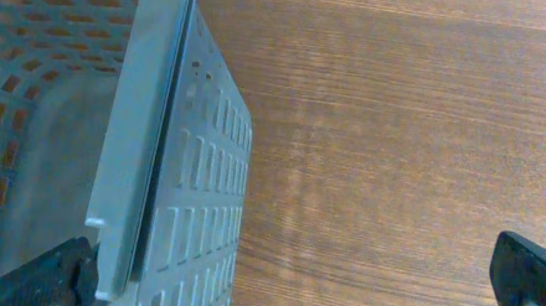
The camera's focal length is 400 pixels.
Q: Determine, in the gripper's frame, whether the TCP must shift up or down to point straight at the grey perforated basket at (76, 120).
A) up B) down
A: B
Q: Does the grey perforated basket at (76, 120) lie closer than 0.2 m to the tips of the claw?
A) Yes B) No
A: B
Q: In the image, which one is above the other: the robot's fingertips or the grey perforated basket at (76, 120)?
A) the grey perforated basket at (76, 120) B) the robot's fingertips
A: A
